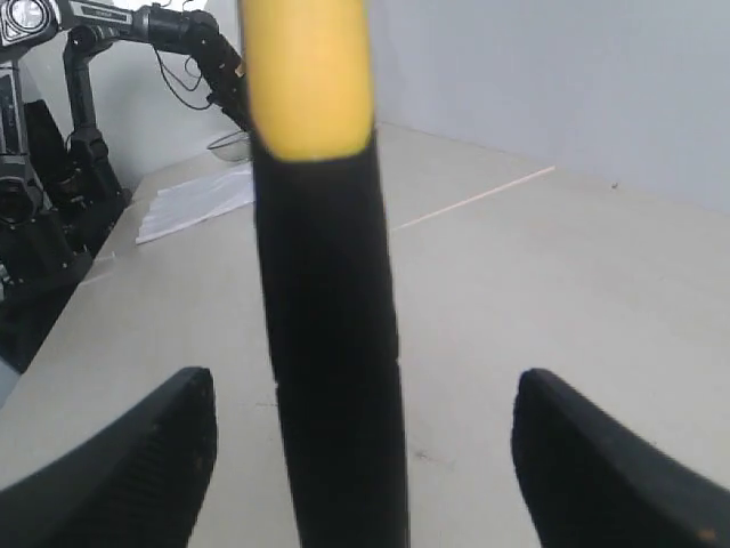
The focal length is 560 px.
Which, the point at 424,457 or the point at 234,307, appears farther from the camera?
the point at 234,307

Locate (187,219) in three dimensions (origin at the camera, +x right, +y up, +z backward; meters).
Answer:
(-0.280, 0.055, -0.900)

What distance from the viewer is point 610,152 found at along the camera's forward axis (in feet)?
1.795

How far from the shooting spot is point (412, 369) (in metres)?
0.391

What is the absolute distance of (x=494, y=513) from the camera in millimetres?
271

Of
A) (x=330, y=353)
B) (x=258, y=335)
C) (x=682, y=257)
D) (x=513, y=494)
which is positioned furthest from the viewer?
(x=258, y=335)

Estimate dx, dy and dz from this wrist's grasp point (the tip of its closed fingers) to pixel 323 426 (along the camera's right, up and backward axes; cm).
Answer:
(-0.6, 0.4, 2.8)

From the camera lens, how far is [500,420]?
12.71 inches

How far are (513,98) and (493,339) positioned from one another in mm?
373

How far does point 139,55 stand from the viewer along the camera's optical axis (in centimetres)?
121.9

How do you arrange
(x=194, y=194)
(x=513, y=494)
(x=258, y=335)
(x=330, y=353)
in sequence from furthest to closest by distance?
1. (x=194, y=194)
2. (x=258, y=335)
3. (x=513, y=494)
4. (x=330, y=353)

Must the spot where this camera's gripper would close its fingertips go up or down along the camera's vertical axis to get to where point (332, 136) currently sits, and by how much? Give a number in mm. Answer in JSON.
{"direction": "up", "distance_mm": 49}

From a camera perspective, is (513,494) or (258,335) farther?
(258,335)

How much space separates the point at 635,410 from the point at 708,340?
71mm

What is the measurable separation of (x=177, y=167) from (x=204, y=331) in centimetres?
85.0

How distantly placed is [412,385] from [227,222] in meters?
0.556

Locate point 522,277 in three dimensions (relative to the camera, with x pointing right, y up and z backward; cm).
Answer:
(12.8, -1.9, -45.0)

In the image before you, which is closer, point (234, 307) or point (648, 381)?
point (648, 381)

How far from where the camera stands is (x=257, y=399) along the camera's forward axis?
0.420 metres

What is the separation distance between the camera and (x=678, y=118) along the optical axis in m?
0.459

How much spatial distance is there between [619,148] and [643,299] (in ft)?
0.682

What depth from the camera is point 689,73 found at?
0.431 meters

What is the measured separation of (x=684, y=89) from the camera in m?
0.440

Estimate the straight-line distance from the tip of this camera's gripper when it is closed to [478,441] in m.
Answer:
0.217

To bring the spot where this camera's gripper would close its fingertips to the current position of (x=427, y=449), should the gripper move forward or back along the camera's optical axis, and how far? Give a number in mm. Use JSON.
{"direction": "forward", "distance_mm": 200}

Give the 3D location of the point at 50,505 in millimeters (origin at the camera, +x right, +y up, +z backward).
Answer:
(-37, -30, -68)

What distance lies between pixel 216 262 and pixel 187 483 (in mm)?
638
